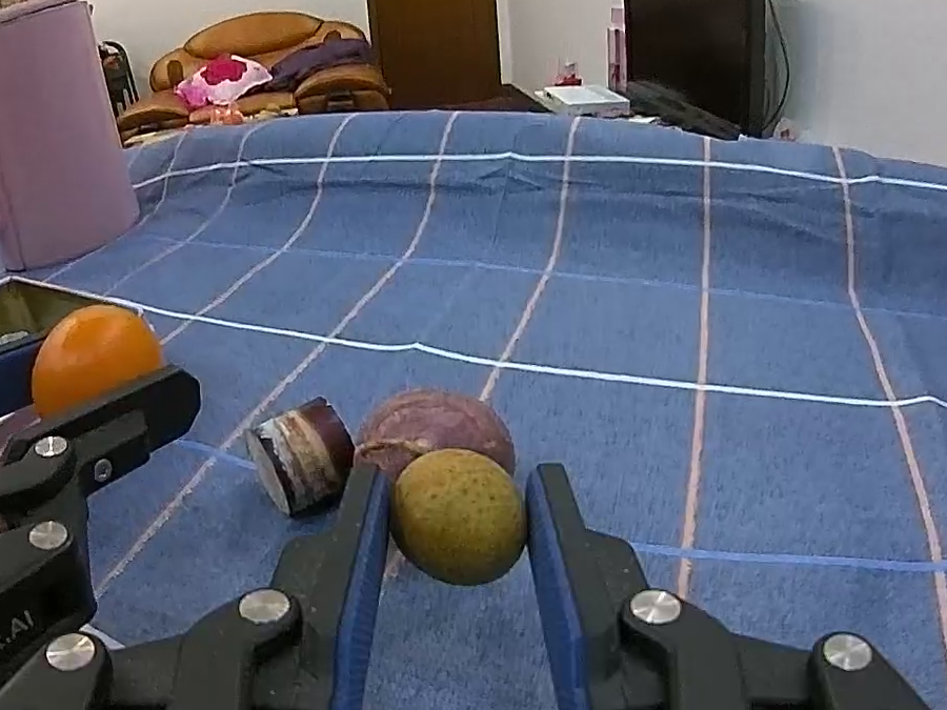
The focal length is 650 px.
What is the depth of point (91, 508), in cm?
22.0
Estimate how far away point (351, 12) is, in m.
4.01
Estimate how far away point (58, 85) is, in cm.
41.8
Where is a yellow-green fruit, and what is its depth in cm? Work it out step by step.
Position in the image: (458, 514)
Edge pixels: (458, 449), (458, 584)
Size in pixels = 584 - 449 = 135 px
Real size ≈ 2.5 cm
Depth = focal length * real size / size in pixels = 650 * 2.5 / 135 = 12.0 cm
